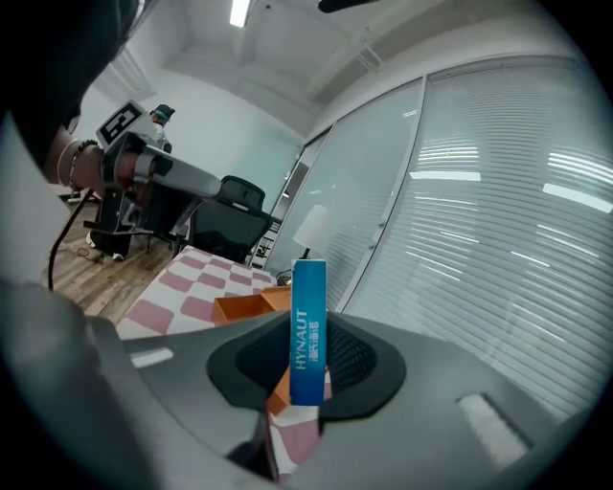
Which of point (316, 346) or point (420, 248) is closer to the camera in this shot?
point (316, 346)

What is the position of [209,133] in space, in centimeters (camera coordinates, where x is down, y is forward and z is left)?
(-162.1, 162.1, 148.0)

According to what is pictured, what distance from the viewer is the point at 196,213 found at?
2.413ft

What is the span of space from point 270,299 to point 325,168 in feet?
3.77

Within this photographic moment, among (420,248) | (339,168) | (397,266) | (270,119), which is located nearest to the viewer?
(420,248)

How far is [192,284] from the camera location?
331mm

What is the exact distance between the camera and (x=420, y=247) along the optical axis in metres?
0.39

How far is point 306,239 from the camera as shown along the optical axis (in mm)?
563

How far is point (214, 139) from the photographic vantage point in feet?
5.49

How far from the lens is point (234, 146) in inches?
71.50

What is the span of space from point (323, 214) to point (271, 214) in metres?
1.91

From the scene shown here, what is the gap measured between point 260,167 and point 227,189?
1539 millimetres

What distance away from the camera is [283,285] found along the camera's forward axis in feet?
1.98

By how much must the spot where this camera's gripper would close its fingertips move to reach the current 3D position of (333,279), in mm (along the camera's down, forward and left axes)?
(137, 564, -135)

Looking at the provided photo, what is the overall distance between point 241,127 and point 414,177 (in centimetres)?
245.0

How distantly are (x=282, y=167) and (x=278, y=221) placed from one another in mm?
935

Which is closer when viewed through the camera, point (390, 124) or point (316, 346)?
point (316, 346)

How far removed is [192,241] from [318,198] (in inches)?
37.73

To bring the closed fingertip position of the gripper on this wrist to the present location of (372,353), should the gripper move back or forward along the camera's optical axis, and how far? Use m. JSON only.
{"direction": "back", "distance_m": 0.054}

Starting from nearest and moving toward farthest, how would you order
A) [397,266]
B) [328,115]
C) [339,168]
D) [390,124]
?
[397,266] < [390,124] < [339,168] < [328,115]

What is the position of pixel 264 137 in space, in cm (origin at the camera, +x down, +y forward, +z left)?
(-163.3, 194.0, 67.0)

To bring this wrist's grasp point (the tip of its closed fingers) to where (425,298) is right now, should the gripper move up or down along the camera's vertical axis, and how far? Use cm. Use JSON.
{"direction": "down", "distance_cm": 11.1}

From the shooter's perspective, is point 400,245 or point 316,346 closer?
point 316,346

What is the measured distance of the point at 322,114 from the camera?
6.599 feet

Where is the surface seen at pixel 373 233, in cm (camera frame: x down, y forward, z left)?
(-3.1, 56.9, -27.5)

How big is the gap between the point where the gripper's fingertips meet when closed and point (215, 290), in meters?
0.39

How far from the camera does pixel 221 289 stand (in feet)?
1.28
